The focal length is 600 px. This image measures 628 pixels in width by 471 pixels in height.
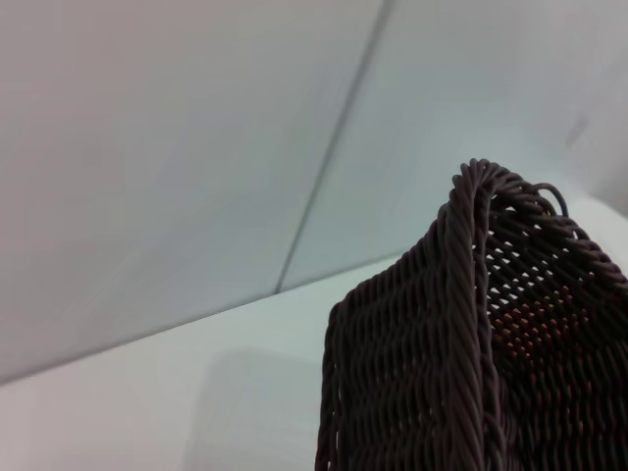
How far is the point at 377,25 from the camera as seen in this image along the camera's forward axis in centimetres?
42.1

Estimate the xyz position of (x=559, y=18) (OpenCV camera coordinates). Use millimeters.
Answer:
(227, -198, 543)

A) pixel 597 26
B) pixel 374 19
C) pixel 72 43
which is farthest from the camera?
pixel 597 26

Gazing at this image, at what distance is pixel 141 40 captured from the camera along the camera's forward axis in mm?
322

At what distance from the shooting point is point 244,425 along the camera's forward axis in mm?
484

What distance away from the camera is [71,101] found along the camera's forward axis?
32.3cm

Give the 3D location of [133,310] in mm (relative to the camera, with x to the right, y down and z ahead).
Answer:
(-141, 59, 490)

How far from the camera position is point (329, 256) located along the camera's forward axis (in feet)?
2.07

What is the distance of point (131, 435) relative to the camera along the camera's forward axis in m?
0.46

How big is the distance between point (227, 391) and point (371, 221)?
0.23 m

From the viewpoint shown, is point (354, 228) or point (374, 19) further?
point (354, 228)

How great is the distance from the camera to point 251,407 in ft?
1.64

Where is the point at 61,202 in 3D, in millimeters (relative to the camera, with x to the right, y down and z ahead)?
(-150, -22, 367)

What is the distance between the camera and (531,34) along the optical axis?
0.54 meters

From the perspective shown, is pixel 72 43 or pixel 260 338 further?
pixel 260 338

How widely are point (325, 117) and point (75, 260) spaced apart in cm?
21.0

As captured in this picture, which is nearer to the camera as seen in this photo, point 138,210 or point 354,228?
point 138,210

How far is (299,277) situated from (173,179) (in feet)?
0.80

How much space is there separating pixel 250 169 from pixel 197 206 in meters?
0.05

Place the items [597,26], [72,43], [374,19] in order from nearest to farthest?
[72,43], [374,19], [597,26]

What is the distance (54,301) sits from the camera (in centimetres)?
42.5

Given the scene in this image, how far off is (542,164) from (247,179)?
0.47 metres

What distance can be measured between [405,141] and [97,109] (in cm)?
30.3
